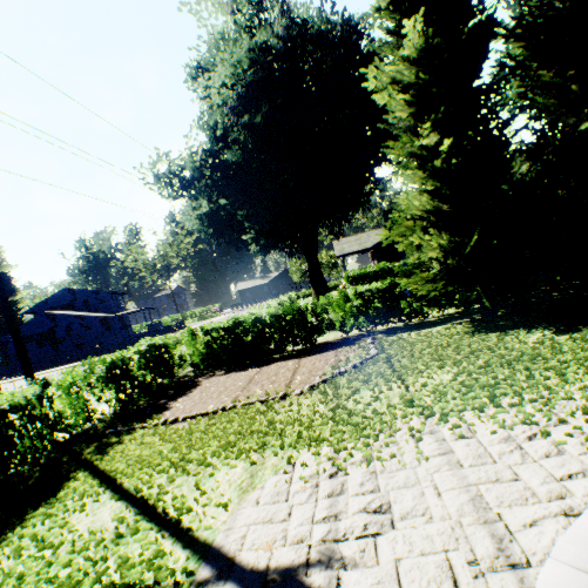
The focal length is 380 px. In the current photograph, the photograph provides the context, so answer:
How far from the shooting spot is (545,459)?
3.93m

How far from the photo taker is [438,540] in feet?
10.5

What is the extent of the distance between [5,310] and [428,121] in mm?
12087

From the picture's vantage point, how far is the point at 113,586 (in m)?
3.63

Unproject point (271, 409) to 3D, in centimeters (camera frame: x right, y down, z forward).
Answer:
(-48, 253, 798)

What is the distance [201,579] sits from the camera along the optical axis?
11.4ft

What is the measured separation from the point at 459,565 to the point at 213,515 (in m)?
2.87

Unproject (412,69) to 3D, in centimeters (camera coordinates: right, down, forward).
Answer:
(320, -596, 1048)

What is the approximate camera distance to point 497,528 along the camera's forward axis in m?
3.14

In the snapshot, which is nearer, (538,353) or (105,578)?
(105,578)

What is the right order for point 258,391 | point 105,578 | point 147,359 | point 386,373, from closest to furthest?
1. point 105,578
2. point 386,373
3. point 258,391
4. point 147,359

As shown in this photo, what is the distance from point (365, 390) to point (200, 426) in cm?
371

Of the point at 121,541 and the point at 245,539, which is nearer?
the point at 245,539

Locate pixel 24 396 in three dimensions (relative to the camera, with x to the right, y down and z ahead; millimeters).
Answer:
(-6013, 2322, 8396)

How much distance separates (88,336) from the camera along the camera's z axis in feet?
155

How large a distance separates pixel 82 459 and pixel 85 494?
206 centimetres

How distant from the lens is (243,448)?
6.32 meters

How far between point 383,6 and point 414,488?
12.2 meters

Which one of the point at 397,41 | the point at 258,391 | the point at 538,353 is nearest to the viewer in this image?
the point at 538,353

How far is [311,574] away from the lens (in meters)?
3.18

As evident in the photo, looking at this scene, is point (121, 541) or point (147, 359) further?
point (147, 359)

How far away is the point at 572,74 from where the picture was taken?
10.3 m

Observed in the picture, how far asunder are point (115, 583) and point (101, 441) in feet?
19.0
